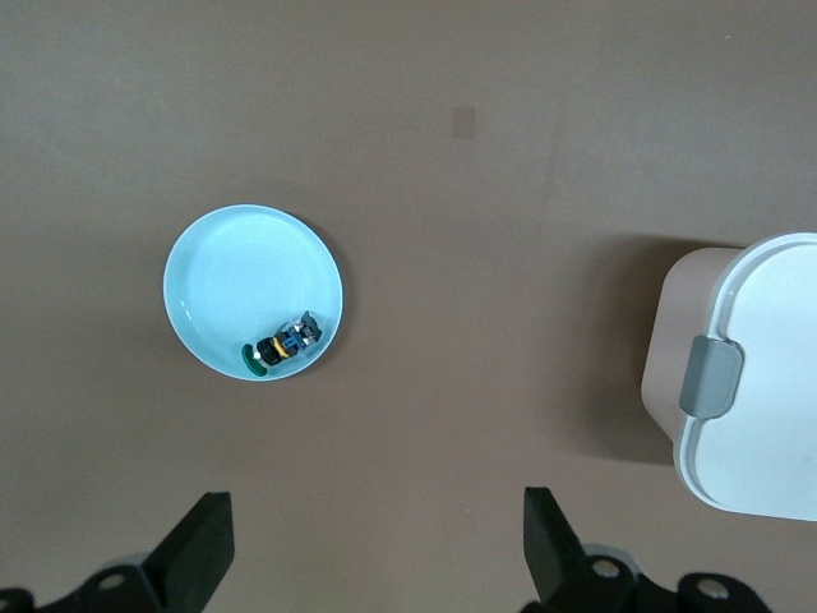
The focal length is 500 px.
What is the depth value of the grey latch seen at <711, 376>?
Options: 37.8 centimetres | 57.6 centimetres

37.8 centimetres

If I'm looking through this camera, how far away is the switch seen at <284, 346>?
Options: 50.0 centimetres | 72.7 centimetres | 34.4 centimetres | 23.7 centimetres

50.0 centimetres

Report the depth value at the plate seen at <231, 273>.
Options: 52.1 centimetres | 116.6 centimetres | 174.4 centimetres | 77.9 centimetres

52.1 centimetres

